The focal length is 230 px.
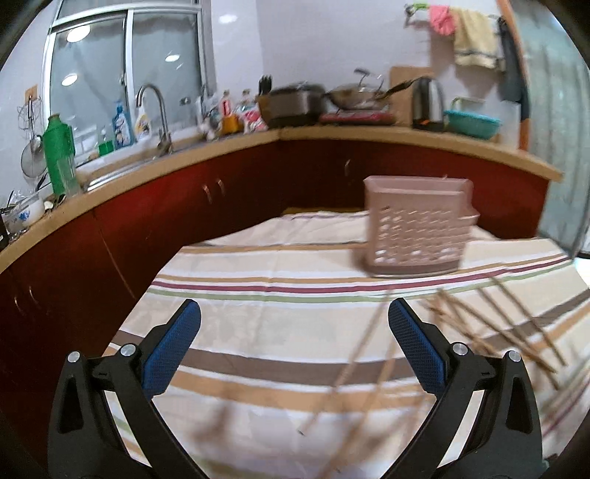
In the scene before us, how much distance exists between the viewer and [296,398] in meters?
0.20

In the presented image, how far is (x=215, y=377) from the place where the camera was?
0.717ft

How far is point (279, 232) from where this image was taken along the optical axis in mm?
540

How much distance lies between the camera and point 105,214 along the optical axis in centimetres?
45.5

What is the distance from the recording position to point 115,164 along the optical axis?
0.83 m

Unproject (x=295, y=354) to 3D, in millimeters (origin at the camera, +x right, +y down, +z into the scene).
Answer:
(-1, 139, 245)

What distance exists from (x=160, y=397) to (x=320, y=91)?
126.4 cm

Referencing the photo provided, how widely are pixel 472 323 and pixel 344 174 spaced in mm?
720

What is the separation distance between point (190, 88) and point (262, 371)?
5.380ft

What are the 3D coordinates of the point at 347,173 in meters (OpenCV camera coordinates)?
(0.199, -0.247, 0.837)

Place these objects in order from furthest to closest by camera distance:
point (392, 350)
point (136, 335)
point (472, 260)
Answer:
1. point (472, 260)
2. point (136, 335)
3. point (392, 350)

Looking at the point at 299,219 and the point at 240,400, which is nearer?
the point at 240,400

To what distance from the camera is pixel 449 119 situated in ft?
2.41

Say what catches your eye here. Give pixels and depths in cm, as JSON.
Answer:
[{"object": "striped tablecloth", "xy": [258, 324], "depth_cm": 28.9}, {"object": "sink tap", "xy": [164, 123], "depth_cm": 88.6}, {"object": "pinkish perforated utensil basket", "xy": [417, 228], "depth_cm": 29.1}]

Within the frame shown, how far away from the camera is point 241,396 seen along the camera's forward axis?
0.20 metres

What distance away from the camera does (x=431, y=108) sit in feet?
2.08

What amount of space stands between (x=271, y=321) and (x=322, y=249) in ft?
0.60

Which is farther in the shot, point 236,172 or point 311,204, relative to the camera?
point 311,204
